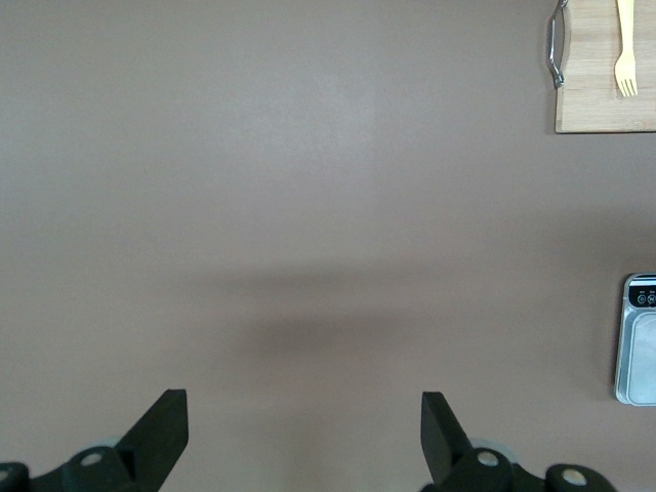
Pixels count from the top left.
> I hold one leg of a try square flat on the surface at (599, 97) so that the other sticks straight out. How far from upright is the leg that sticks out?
Approximately 1 deg.
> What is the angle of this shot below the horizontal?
Approximately 81 deg.
